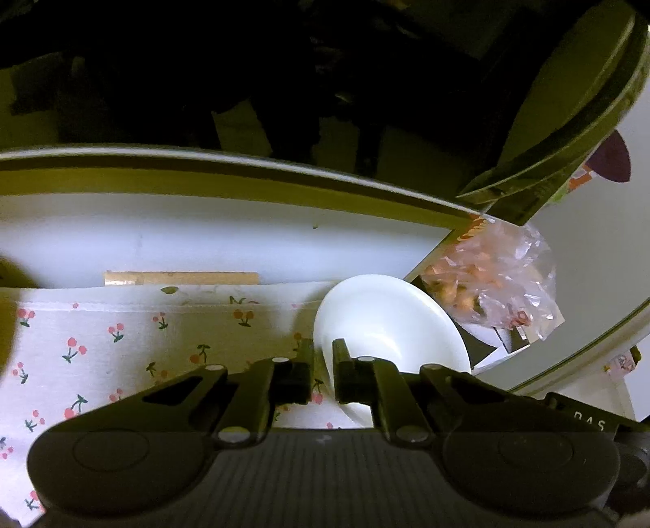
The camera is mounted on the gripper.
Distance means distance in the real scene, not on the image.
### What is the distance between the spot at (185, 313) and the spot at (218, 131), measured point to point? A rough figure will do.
13 centimetres

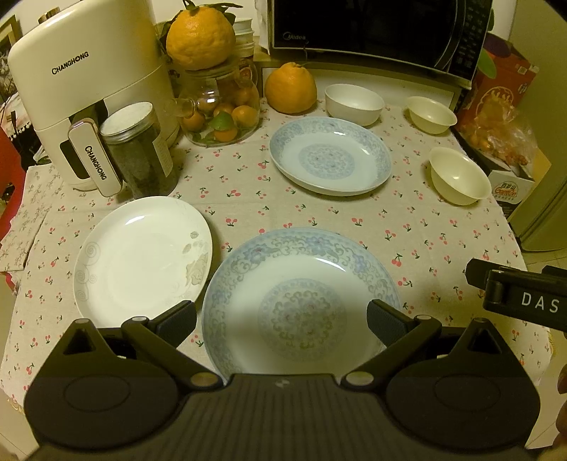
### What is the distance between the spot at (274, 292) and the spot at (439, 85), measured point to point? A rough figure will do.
59 centimetres

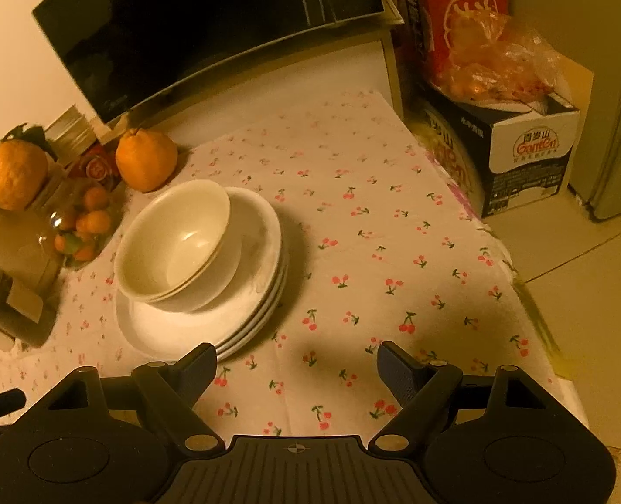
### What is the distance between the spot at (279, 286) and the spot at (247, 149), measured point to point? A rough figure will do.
26 centimetres

